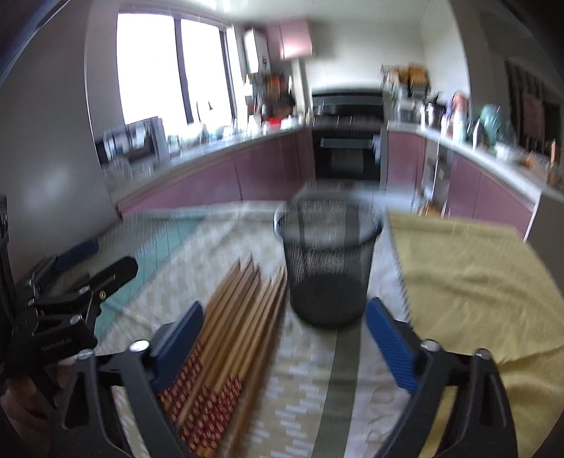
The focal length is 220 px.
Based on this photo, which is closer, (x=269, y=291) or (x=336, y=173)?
(x=269, y=291)

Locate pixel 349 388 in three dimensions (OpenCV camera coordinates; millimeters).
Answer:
(52, 114, 138)

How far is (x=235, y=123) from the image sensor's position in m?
2.008

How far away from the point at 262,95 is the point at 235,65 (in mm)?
531

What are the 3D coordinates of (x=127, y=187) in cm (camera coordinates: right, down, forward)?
(-53.2, -19.2, 57.9)

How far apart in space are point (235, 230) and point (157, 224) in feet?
0.735

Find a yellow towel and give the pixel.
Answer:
[469,282]

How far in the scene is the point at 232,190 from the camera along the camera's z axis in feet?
3.838

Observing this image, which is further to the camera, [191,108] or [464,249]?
[191,108]

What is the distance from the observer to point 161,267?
308mm

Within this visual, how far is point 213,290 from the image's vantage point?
0.256 metres

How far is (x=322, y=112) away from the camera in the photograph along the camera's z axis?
218.0 cm

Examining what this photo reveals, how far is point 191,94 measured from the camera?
1.473 meters

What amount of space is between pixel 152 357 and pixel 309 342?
0.490ft

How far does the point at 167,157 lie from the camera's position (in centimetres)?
88.8

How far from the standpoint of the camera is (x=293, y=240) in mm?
149

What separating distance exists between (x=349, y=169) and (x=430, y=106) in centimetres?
117.5

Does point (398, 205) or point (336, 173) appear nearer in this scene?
point (398, 205)
